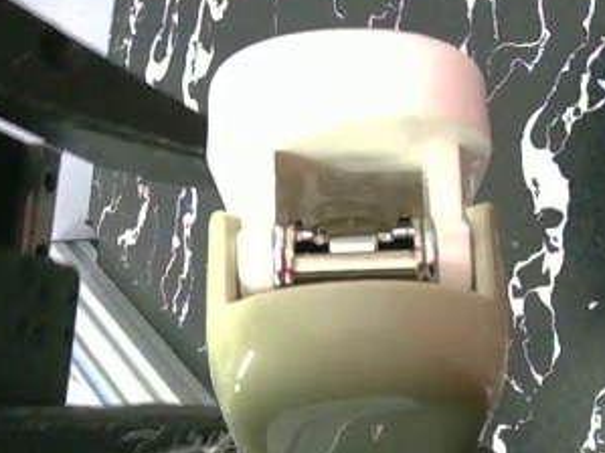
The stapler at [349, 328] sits 8.7 centimeters from the camera.
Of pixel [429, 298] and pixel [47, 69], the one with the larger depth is pixel [47, 69].
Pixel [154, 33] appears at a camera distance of 45.5 centimeters.
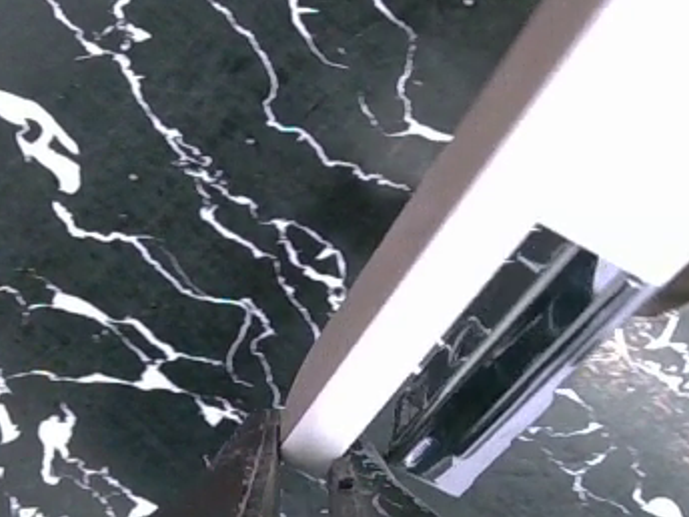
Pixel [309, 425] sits 12.4 centimeters from the camera.
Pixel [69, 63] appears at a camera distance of 23.2 centimeters.
